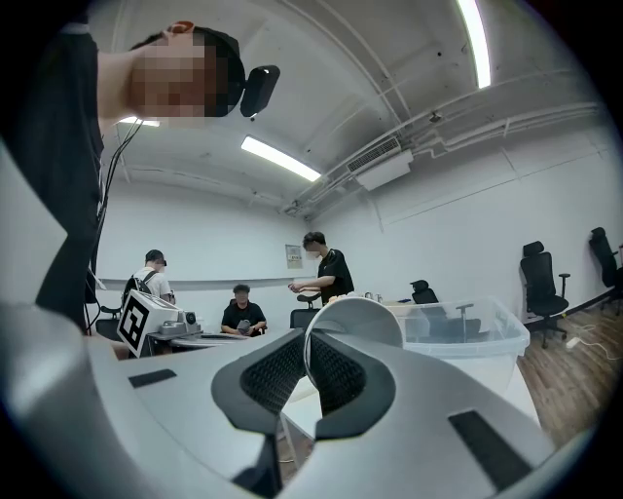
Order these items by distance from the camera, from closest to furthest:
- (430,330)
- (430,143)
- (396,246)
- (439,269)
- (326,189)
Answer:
1. (430,330)
2. (430,143)
3. (439,269)
4. (396,246)
5. (326,189)

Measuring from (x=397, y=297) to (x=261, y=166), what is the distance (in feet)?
11.143

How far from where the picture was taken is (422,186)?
2.104m

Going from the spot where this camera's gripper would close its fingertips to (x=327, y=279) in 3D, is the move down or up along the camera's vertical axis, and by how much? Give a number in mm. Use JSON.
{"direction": "down", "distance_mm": 209}

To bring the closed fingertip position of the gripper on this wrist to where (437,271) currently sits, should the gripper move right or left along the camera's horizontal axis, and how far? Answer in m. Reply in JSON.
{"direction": "right", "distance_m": 2.050}

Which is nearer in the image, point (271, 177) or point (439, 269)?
point (439, 269)

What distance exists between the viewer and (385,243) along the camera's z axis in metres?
2.597

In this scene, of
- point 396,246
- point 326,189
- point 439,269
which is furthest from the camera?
point 326,189

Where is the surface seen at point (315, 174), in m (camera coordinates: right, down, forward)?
(0.088, -1.194, 2.130)

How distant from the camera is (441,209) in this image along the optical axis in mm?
1899

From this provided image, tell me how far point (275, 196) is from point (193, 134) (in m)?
1.853

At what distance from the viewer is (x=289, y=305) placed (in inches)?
119.29

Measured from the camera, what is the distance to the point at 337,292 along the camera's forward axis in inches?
57.31

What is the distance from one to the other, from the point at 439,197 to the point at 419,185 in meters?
0.424

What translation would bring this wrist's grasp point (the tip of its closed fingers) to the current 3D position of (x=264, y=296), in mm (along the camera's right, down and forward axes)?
(-866, 801, 2565)

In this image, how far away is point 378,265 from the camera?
2.684 meters

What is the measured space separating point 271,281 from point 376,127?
3356 mm

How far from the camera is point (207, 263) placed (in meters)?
2.060

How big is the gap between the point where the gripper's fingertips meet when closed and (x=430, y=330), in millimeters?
763

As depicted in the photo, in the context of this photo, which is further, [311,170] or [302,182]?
[302,182]

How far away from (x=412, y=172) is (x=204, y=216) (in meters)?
3.793

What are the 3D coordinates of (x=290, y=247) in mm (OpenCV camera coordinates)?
(-458, -112, 3399)

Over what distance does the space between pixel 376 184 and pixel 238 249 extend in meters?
2.812

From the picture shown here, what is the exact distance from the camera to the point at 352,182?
9.859ft

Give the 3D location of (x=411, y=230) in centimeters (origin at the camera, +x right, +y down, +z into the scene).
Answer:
(177.0, -37.6, 227.3)

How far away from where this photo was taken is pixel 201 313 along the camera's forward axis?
5.938ft

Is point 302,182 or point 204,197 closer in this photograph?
point 204,197
